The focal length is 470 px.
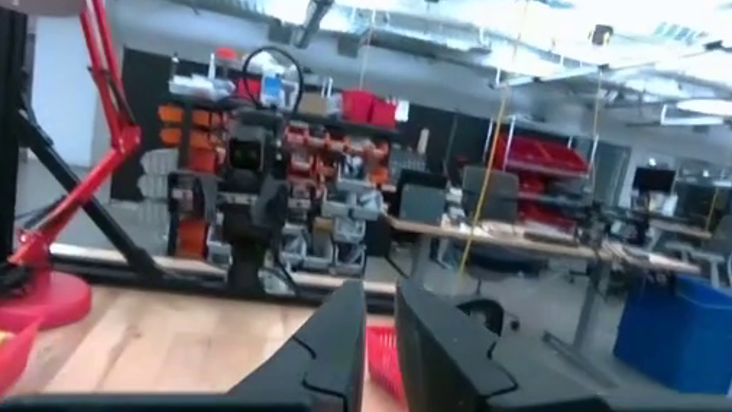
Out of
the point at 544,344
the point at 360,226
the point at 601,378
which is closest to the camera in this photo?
the point at 360,226

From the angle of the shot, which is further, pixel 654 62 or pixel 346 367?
pixel 654 62

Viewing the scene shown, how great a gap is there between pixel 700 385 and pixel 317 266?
2.426 metres

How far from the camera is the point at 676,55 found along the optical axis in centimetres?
474.9

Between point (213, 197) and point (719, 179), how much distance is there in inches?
236.33

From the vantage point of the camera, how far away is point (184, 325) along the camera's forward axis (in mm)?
597

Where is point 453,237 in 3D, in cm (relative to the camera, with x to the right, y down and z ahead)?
(41.5, 15.5, 228.5)

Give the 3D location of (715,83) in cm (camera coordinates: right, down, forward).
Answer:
(355.8, -125.2, 505.1)

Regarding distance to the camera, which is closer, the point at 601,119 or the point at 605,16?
the point at 605,16

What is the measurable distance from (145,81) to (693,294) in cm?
436.7

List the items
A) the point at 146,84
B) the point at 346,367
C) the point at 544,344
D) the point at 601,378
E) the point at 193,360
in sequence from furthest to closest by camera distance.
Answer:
the point at 146,84, the point at 544,344, the point at 601,378, the point at 193,360, the point at 346,367

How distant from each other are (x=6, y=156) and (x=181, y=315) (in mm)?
326

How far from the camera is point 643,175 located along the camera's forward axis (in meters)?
4.976

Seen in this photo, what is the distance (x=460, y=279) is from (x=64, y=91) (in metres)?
3.821

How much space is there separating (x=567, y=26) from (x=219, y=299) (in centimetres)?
480.3

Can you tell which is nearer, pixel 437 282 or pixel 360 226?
pixel 360 226

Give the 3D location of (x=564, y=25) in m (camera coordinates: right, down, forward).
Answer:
(1.865, -1.702, 4.590)

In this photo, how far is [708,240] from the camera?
4601 mm

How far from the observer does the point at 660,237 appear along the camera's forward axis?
4774 millimetres

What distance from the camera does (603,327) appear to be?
356.8 centimetres

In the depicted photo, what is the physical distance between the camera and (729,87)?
16.591ft

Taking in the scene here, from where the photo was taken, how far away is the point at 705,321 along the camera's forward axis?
9.192 feet

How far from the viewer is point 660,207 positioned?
16.114ft
